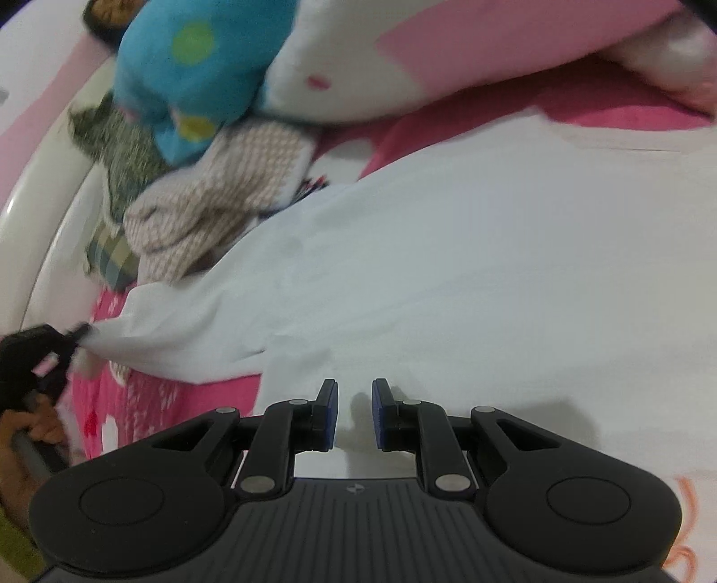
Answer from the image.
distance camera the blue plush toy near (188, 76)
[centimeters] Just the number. 23.9
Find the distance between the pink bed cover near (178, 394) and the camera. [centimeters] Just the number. 31.9
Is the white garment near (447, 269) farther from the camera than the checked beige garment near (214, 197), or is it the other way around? checked beige garment
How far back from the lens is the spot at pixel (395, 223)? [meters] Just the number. 0.241
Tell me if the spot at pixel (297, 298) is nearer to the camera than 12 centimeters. no
